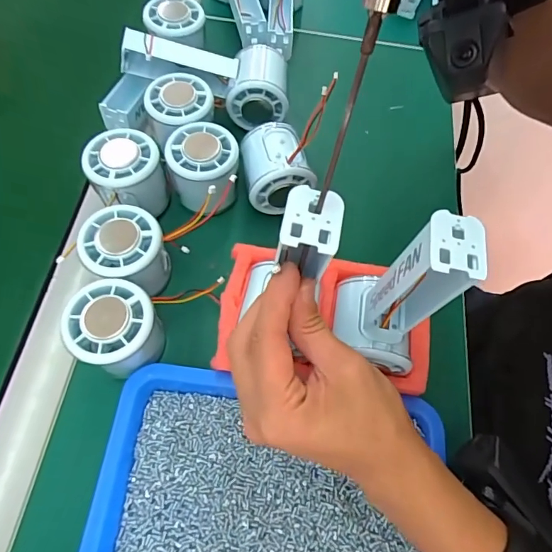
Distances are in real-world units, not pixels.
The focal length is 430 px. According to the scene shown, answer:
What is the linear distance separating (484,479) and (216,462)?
0.167 m

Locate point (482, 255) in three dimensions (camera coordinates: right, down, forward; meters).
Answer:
(0.091, -0.009, 0.189)

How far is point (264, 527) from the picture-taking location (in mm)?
272

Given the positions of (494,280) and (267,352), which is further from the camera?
(494,280)

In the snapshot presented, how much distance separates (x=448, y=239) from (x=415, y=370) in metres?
0.126

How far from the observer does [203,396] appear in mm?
302

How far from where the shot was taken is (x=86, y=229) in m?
0.304

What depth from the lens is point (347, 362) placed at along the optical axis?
0.206 m

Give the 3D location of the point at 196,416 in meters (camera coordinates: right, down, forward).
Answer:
(-0.055, 0.098, 0.298)

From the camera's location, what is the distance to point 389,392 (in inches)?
8.44

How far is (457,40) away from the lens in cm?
18.2

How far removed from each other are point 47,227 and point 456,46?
2.207m

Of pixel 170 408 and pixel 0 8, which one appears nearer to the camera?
pixel 170 408

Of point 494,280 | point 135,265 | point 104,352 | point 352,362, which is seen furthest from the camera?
point 494,280

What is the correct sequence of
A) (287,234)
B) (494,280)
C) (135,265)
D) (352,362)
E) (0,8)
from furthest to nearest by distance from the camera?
(0,8)
(494,280)
(135,265)
(352,362)
(287,234)

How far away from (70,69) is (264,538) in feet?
6.754

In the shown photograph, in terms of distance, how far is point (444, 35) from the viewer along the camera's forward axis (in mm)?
184

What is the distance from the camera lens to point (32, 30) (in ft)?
5.426

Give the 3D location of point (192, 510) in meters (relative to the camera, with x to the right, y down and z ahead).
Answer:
(-0.053, 0.150, 0.276)

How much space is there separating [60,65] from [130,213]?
1876 mm

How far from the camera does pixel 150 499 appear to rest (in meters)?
0.278

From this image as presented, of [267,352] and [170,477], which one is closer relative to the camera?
[267,352]

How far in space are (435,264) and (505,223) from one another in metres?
0.640
